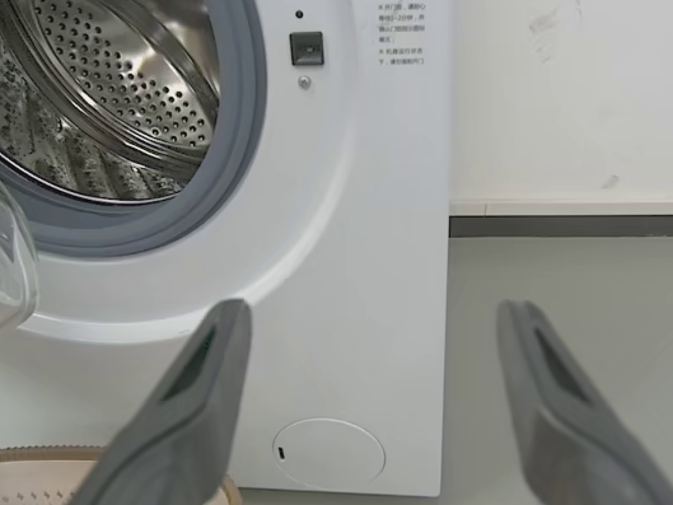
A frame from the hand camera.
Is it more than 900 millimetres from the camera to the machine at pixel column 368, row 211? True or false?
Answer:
false
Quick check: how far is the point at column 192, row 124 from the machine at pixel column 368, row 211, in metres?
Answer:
~0.485 metres
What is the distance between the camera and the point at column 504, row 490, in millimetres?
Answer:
~666 millimetres
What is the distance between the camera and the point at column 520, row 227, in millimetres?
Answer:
~1103 millimetres
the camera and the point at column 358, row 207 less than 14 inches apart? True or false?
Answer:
false
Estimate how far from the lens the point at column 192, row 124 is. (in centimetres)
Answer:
~87.3 centimetres
